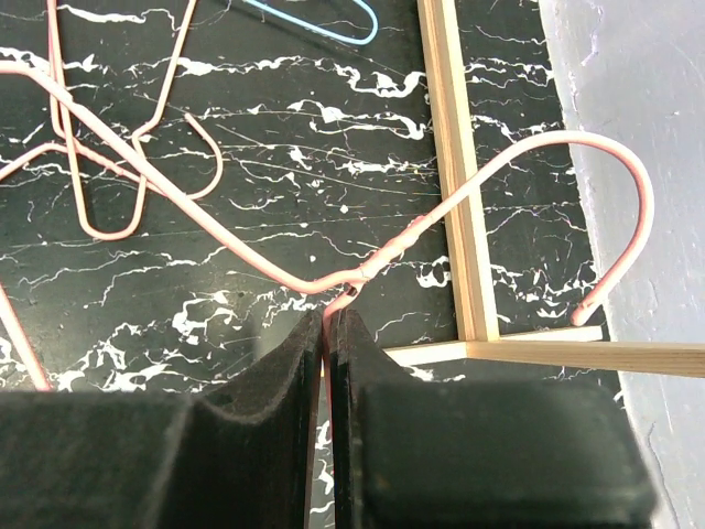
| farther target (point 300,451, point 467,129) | point 467,129 |
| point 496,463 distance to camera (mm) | 31 |
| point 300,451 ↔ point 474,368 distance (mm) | 297 |
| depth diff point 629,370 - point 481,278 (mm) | -120 |
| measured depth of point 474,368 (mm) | 367 |
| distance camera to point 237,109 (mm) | 330 |
